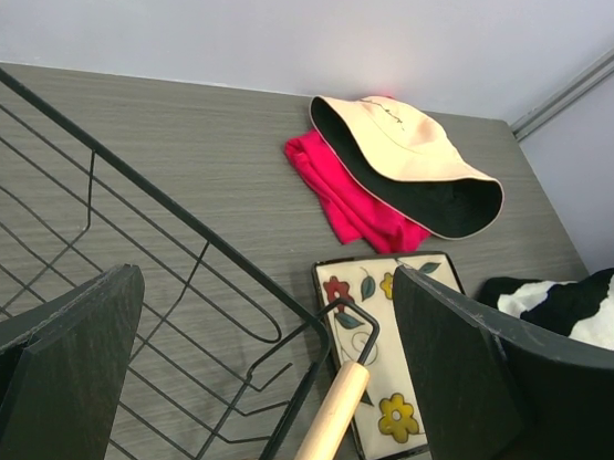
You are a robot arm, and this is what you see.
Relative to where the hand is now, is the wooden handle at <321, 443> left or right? right
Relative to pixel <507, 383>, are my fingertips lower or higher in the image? higher
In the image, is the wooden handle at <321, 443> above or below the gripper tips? below
